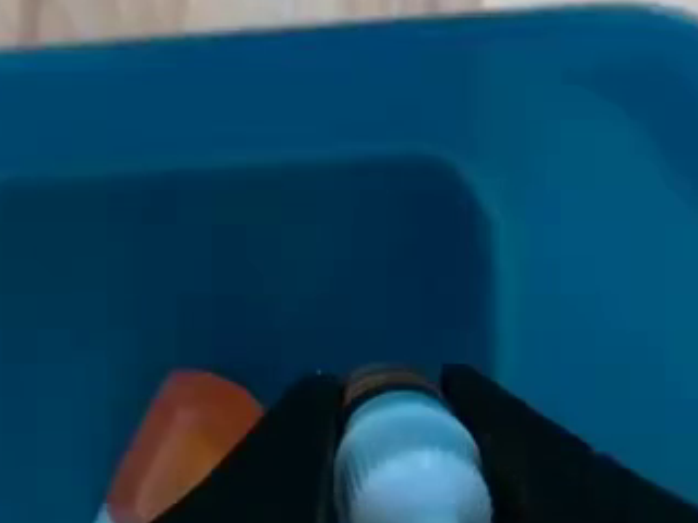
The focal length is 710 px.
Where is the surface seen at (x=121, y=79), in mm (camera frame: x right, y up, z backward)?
(-39, 31, -119)

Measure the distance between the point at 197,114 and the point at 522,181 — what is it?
2.31 inches

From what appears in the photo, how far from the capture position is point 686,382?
5.29 inches

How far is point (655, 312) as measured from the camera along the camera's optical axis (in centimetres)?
13.2

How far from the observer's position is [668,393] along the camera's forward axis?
0.14 metres

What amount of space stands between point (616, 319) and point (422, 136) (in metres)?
0.05

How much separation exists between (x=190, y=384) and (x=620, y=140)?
87mm

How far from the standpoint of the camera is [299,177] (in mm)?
125

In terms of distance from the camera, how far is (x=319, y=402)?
8.8 cm

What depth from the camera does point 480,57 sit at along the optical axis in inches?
4.77

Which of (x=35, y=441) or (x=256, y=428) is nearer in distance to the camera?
(x=256, y=428)

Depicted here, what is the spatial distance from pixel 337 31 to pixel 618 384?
3.25 inches

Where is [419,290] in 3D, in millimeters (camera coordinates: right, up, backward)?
(13, -5, -130)

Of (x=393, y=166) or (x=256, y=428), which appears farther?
(x=393, y=166)

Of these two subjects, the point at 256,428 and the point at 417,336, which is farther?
the point at 417,336

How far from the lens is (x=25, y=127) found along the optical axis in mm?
121

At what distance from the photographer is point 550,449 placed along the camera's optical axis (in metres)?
0.07
